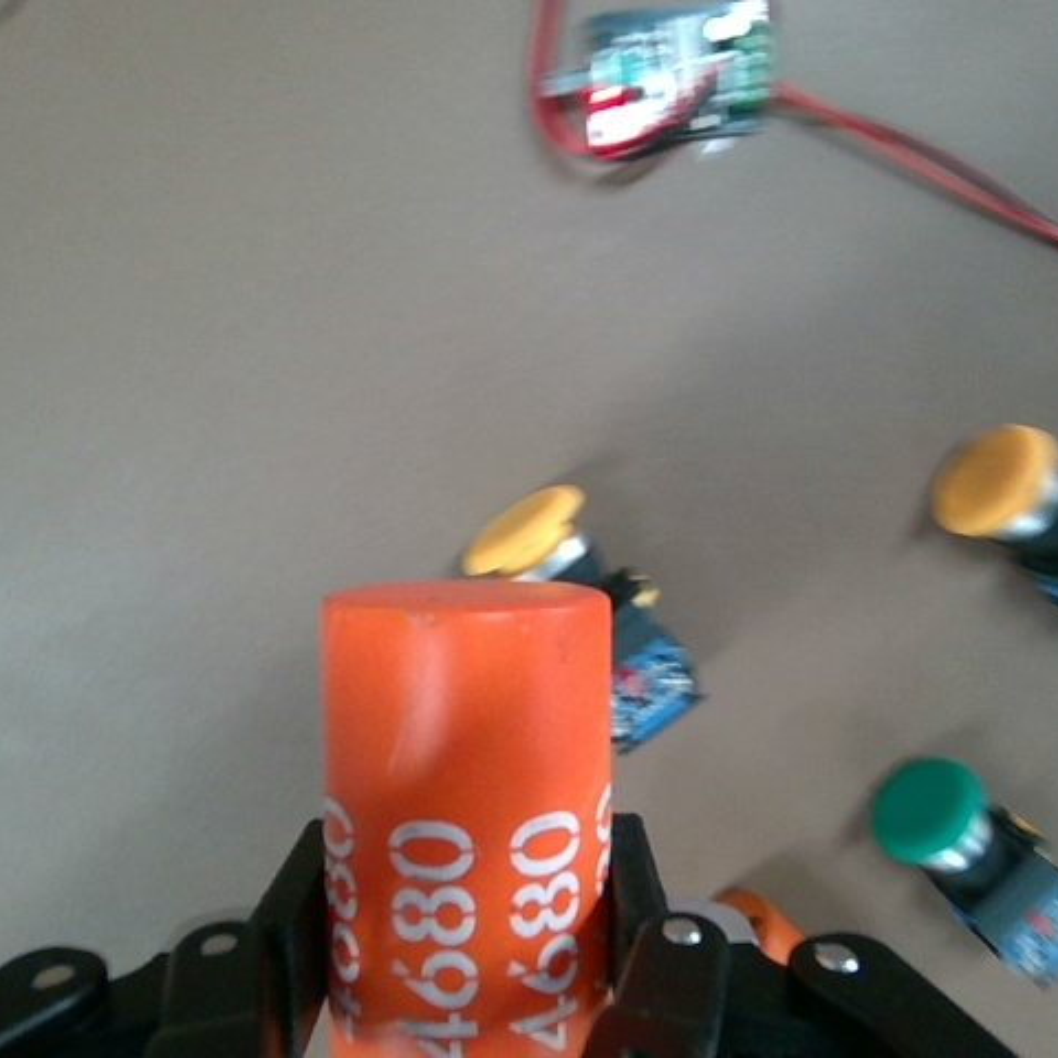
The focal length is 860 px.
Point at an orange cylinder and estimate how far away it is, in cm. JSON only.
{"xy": [466, 688], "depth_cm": 11.0}
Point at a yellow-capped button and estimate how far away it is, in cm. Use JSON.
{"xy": [990, 483], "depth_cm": 26.4}
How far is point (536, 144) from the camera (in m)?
0.255
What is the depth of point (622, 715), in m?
0.256
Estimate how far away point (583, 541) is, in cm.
25.1
